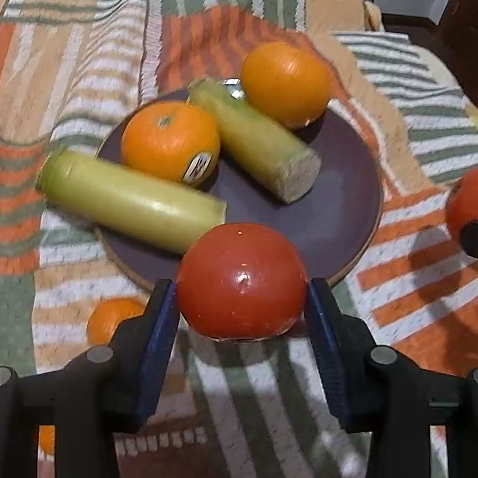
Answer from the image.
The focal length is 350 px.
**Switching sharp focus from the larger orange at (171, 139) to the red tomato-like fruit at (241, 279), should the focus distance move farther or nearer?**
Nearer

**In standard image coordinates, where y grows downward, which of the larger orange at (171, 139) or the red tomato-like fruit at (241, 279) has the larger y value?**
The red tomato-like fruit

